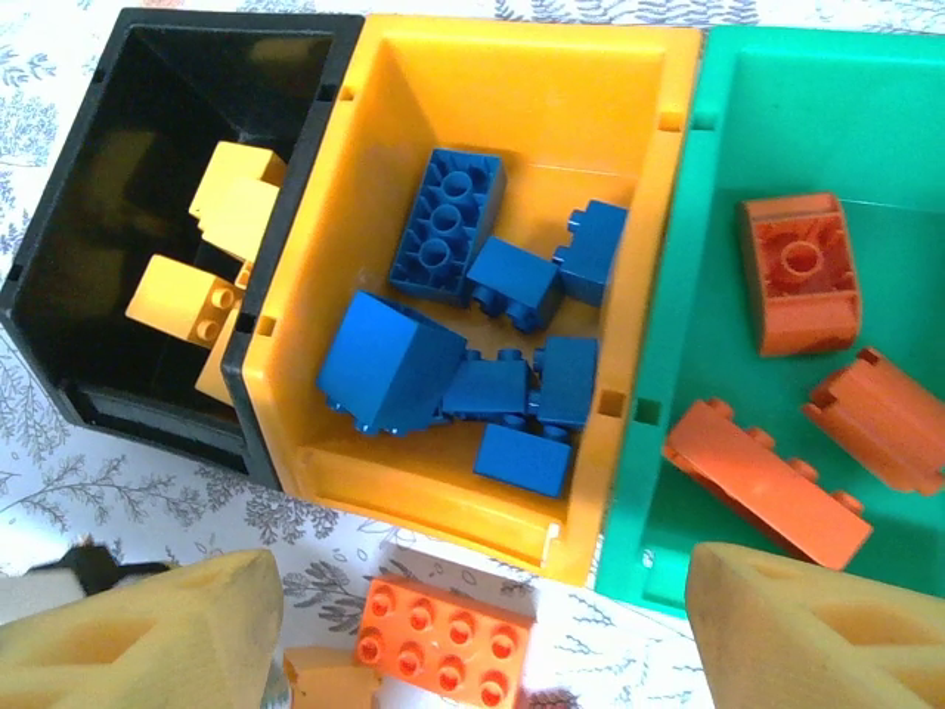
Prompt: If a cloth were dragged sideways across the view toward the right, which would be the final one it met, the blue lego seen at (x=585, y=262) or the orange lego seen at (x=775, y=494)?
Response: the orange lego

Prompt: Suppose the blue studded plastic brick seen at (x=392, y=362) gets towed away from the orange lego seen at (x=775, y=494). Which side of the blue studded plastic brick seen at (x=392, y=362) is at the front, left or right?
Response: left

Prompt: If this photo were turned upside down, would the blue studded plastic brick seen at (x=392, y=362) show up to the right or left of the blue lego seen at (x=585, y=262)?
Response: right

Prompt: If a scanner read this picture from top to bottom, which of the orange lego seen at (x=775, y=494) or the blue studded plastic brick seen at (x=392, y=362) would get scanned first?
Response: the blue studded plastic brick

